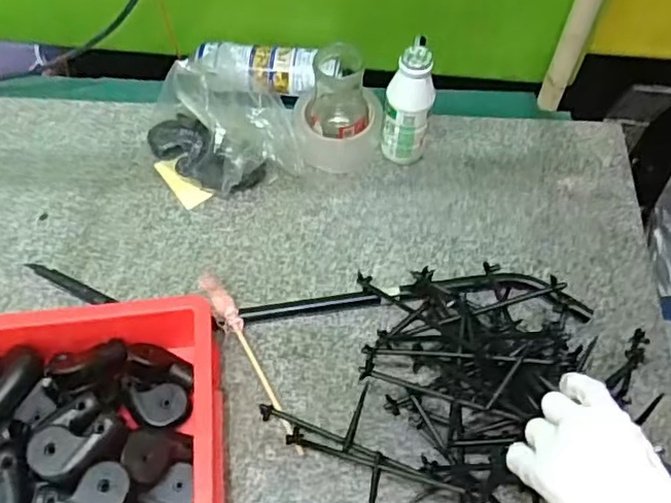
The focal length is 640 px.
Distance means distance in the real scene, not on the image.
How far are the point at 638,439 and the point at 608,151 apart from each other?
1.389 ft

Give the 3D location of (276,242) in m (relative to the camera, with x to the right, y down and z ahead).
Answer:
(-0.063, -0.009, 0.683)

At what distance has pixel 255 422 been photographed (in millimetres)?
592

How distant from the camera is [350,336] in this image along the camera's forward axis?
0.630 m

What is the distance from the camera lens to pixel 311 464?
575 millimetres

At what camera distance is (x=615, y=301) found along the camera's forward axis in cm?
64.9

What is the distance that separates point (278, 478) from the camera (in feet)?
1.869

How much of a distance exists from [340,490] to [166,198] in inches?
14.26

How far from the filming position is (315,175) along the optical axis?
731 millimetres

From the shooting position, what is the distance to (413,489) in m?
0.559

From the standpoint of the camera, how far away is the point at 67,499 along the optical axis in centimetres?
48.6

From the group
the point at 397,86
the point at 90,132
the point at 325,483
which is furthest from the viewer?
the point at 90,132

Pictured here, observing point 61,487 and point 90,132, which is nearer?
point 61,487

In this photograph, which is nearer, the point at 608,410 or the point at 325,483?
the point at 608,410

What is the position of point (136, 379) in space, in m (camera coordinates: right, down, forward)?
(-0.182, 0.117, 0.582)

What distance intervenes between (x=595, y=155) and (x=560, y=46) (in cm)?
13.1

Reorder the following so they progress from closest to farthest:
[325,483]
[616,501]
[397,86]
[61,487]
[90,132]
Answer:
1. [616,501]
2. [61,487]
3. [325,483]
4. [397,86]
5. [90,132]

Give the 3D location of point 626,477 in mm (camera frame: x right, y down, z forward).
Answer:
(182, 141, 399)

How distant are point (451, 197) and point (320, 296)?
18.7 cm

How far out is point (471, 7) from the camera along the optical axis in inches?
30.04

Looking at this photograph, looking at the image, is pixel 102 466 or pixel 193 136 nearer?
pixel 102 466

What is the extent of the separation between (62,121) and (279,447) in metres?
0.474

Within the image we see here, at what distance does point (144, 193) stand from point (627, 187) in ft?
1.774
